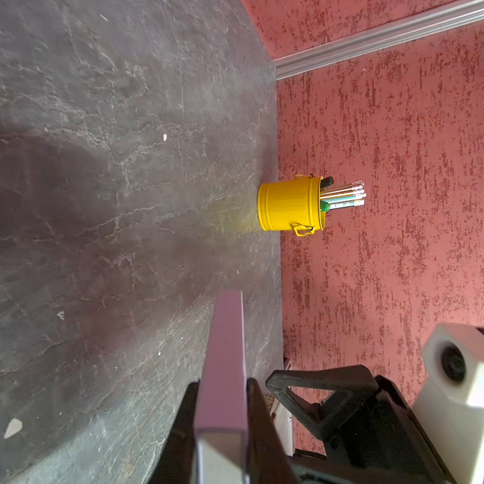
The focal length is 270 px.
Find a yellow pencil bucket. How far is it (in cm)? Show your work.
Location: (289, 200)
Edges: (287, 180), (294, 231)
Size in pixels = sqrt((294 - 287)^2 + (231 - 180)^2) = 51 px
Physical size: about 9.2 cm
Depth = focal length * physical size / size in pixels = 270 * 9.2 / 51 = 48.7 cm
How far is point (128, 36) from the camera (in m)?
0.236
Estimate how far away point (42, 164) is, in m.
0.169
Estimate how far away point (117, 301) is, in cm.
21.9
